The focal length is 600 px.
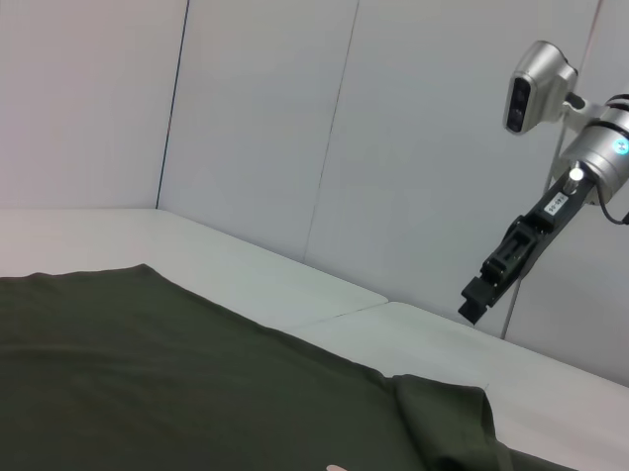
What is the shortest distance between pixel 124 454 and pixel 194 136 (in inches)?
33.78

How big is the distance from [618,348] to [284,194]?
23.21 inches

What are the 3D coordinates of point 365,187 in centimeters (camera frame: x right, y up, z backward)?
(8.5, 8.1, -101.7)

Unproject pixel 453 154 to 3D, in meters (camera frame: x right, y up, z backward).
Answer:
(0.212, 0.124, -0.929)

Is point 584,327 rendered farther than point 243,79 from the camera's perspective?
No

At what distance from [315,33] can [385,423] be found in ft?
2.357

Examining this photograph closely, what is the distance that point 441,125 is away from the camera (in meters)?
0.937

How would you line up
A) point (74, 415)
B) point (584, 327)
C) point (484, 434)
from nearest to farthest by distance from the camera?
point (74, 415), point (484, 434), point (584, 327)

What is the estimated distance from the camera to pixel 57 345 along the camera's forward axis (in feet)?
1.864

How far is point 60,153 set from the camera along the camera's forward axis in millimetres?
1061

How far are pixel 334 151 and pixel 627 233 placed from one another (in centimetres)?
46.8

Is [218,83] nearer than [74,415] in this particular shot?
No

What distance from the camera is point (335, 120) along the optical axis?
3.407ft

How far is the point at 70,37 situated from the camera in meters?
1.011

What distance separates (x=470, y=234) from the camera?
3.033 ft

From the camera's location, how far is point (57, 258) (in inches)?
32.40

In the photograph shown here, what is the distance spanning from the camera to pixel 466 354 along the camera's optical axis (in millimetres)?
803

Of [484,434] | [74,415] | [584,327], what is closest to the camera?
[74,415]

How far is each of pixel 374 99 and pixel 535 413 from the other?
55.2cm

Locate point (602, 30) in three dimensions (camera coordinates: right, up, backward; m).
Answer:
(0.380, 0.271, -0.809)

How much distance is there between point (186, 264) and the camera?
0.922 metres

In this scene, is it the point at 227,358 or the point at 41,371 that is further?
the point at 227,358

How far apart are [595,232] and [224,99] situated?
0.693m
